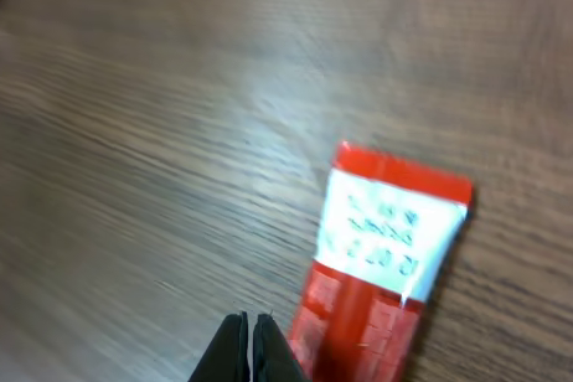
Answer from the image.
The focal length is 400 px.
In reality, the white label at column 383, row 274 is 3.1 centimeters wide.
